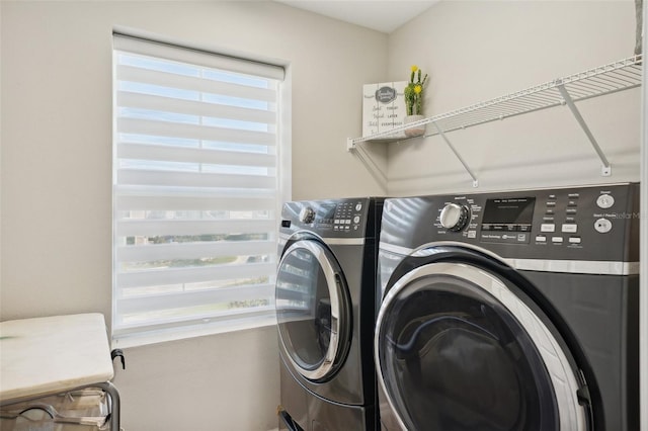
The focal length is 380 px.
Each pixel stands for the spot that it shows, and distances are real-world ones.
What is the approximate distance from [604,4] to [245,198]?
1.76 meters

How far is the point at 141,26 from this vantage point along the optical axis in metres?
1.77

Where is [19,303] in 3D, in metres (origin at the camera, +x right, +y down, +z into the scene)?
(-1.21, 0.35, 1.52)

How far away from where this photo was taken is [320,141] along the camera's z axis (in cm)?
222

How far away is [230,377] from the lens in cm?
194

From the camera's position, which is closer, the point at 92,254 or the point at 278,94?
the point at 92,254

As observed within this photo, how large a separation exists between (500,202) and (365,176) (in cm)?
149

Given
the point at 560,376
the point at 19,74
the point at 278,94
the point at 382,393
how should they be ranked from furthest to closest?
the point at 278,94, the point at 19,74, the point at 382,393, the point at 560,376

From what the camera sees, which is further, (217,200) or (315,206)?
(217,200)

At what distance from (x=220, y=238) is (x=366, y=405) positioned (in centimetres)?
115

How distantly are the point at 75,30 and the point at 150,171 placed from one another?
2.16ft

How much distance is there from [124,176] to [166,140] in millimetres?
273

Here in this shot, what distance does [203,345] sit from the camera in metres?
1.88

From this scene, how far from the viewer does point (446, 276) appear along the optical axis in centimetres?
94

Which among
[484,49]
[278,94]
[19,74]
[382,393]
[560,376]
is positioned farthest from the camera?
[278,94]

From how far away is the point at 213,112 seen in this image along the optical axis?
2.03 meters

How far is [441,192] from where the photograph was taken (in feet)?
6.65

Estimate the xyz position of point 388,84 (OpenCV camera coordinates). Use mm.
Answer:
(378, -770, 2248)

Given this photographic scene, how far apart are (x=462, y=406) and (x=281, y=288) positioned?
985mm

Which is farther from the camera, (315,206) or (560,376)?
(315,206)

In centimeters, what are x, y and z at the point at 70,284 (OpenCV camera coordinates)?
(-107, 29, 162)

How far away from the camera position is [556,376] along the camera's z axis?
741 mm

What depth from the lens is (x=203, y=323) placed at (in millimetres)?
1999
